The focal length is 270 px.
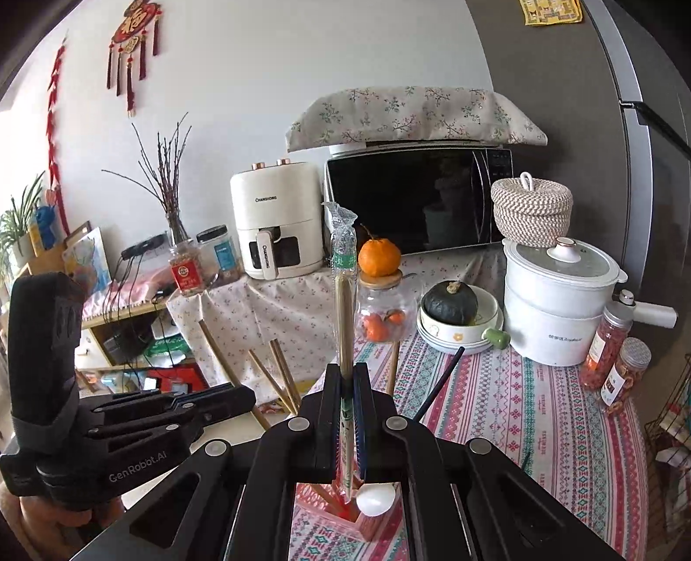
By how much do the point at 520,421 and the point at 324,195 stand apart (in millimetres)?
648

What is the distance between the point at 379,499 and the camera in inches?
5.78

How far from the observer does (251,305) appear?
0.681m

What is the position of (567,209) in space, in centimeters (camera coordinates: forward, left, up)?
(32.5, -36.9, 13.0)

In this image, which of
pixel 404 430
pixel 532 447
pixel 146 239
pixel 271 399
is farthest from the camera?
pixel 146 239

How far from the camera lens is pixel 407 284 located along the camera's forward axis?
20.52 inches

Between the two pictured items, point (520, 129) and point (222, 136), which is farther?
point (222, 136)

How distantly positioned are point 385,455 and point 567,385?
0.445 meters

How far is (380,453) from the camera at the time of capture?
6.6cm

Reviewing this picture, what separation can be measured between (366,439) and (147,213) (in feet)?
3.679

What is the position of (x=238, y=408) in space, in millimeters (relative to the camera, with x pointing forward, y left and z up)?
(145, 68, -79)

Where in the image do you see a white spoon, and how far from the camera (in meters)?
(374, 497), 0.151 meters

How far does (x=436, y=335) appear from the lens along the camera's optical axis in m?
0.441

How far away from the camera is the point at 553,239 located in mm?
366

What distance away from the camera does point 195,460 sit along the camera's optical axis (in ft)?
0.179

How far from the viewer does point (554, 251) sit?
14.18 inches

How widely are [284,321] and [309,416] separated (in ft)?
2.100

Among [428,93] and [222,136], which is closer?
[428,93]
